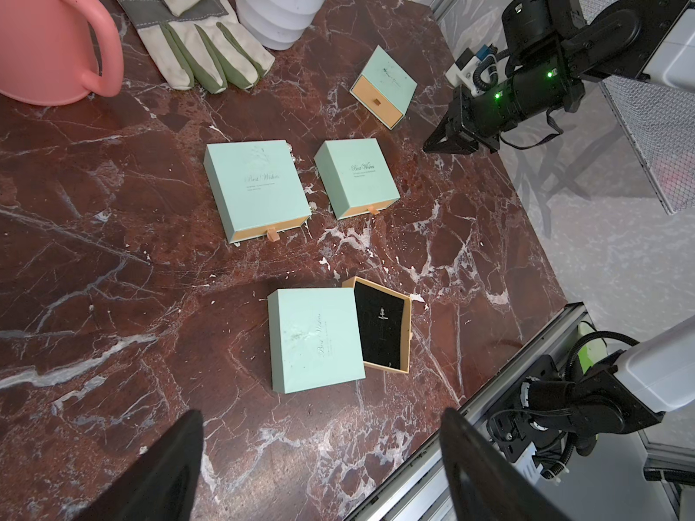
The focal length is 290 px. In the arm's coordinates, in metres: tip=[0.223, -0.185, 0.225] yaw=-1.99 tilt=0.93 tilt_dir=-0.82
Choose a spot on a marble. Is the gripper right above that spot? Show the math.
Marble: pixel (87, 311)
Where the gripper would land: (215, 395)
Offset right in the picture ≈ -0.112 m
Offset up in the picture ≈ 0.065 m
Picture right, in the arm's axes = (cos(yaw), sin(yaw)) = (cos(-1.99), sin(-1.99)) = (-0.407, -0.913)
Picture up, in the arm's axes = (-sin(yaw), cos(yaw)) = (0.913, -0.407)
Move = offset right · picture right + offset up · picture up = -0.112 · (-0.407, -0.913) + 0.065 · (0.913, -0.407) = (0.105, 0.076) m
New position = tip + move = (0.223, -0.185) + (0.105, 0.076) = (0.328, -0.109) m
Length of the move = √(0.105² + 0.076²) = 0.130 m
Lined up (within 0.02 m)? 0.130 ≥ 0.02, so no
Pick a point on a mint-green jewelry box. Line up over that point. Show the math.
Mint-green jewelry box: pixel (312, 315)
Where the gripper would land: (215, 395)
Offset right in the picture ≈ 0.082 m
Offset up in the picture ≈ 0.071 m
Picture right, in the arm's axes = (cos(yaw), sin(yaw)) = (cos(-1.99), sin(-1.99)) = (-0.407, -0.913)
Picture up, in the arm's axes = (-sin(yaw), cos(yaw)) = (0.913, -0.407)
Move = offset right · picture right + offset up · picture up = 0.082 · (-0.407, -0.913) + 0.071 · (0.913, -0.407) = (0.031, -0.104) m
New position = tip + move = (0.223, -0.185) + (0.031, -0.104) = (0.254, -0.289) m
Length of the move = √(0.031² + (-0.104)²) = 0.109 m
Lined up to begin with (within 0.02 m)? 0.109 ≥ 0.02, so no
